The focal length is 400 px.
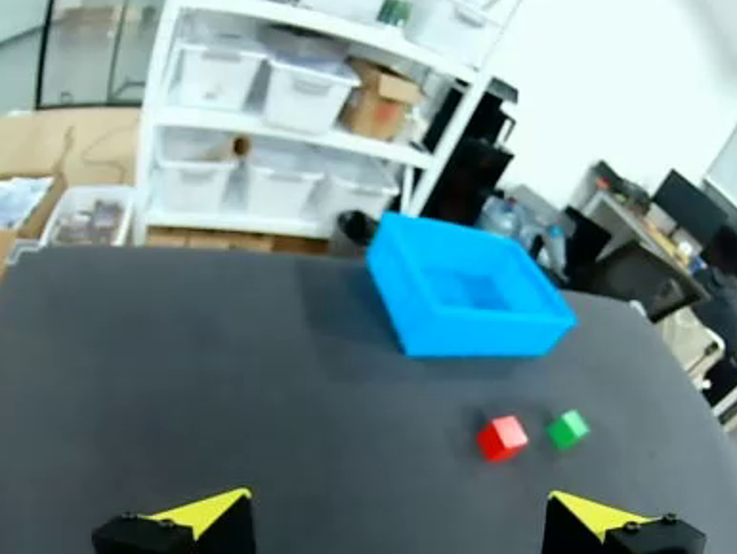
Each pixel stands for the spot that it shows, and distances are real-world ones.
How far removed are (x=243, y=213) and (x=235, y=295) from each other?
1243 mm

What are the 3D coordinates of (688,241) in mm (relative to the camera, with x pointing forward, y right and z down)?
(2429, 2463, -405)

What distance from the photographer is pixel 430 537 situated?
25.0 cm

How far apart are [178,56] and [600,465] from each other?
1689mm

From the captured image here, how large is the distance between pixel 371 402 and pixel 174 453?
17.2 cm

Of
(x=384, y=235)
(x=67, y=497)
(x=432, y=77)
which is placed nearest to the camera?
(x=67, y=497)

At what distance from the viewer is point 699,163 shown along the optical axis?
2.51m

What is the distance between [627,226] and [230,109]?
278.9cm

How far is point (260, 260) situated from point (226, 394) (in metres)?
0.18

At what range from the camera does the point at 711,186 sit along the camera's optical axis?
2.52 meters

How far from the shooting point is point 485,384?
0.41 m

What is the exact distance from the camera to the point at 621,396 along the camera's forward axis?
1.649ft

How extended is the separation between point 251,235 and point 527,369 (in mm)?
1382

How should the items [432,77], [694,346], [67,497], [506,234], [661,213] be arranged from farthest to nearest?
[661,213] > [506,234] > [432,77] > [694,346] > [67,497]

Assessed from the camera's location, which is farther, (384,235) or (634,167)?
(634,167)

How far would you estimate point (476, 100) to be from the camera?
1431mm

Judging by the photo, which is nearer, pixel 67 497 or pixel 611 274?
pixel 67 497

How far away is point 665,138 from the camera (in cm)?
231.2

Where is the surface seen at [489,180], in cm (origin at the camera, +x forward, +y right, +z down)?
(188.1, 57.9, -48.8)

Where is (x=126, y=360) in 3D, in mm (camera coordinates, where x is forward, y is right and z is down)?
(274, -193, 57)

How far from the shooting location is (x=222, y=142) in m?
1.36

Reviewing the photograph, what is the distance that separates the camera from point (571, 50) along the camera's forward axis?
72.84 inches

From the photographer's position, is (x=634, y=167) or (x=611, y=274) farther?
(x=634, y=167)
